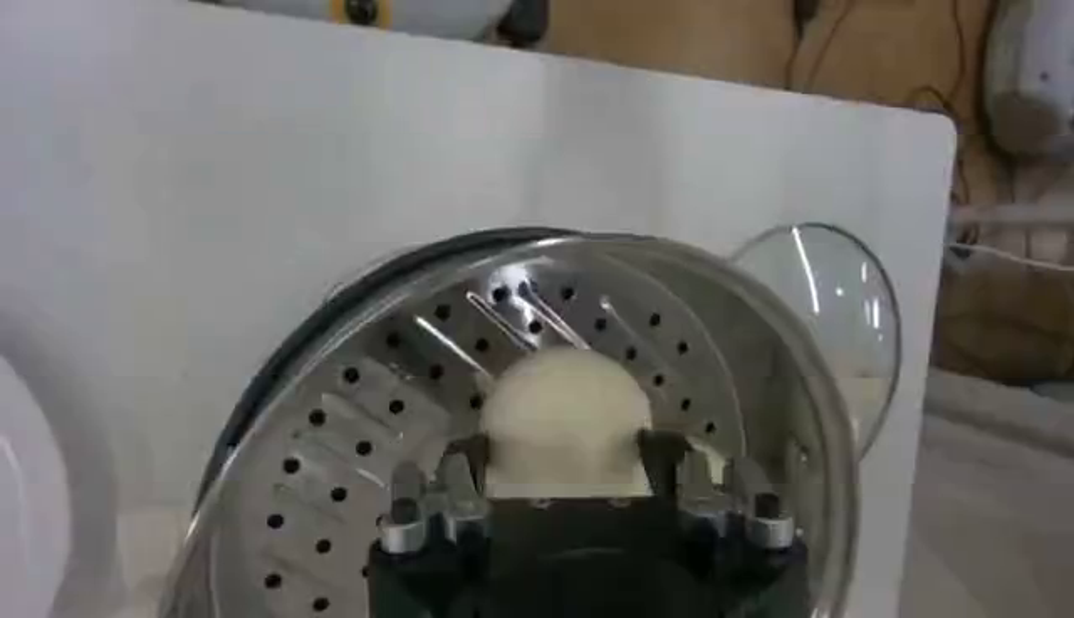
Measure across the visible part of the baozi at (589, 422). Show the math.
Physical size: about 6.6 cm
Opposite edges: (480, 422), (651, 422)
Apparent size = 651 - 480 = 171 px
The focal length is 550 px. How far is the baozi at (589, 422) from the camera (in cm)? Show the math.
Depth = focal length * physical size / apparent size = 550 * 6.6 / 171 = 21.2 cm
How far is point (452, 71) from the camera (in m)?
0.378
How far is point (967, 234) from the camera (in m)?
1.617
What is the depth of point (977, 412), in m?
1.109
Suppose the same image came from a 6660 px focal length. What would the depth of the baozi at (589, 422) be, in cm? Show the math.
Depth = focal length * physical size / apparent size = 6660 * 6.6 / 171 = 257.1 cm
